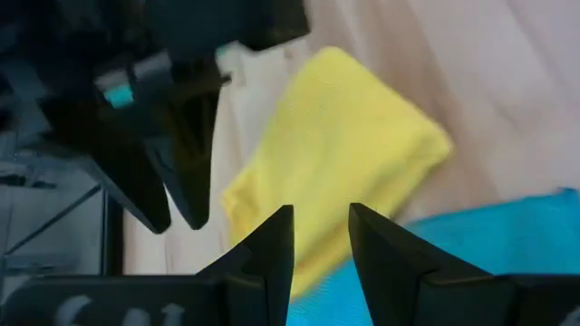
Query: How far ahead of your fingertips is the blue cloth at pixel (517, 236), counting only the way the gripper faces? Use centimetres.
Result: 2.7
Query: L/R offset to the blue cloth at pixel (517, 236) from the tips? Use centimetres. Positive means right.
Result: +10.1
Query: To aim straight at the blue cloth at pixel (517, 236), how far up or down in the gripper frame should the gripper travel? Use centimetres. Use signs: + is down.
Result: +2.6
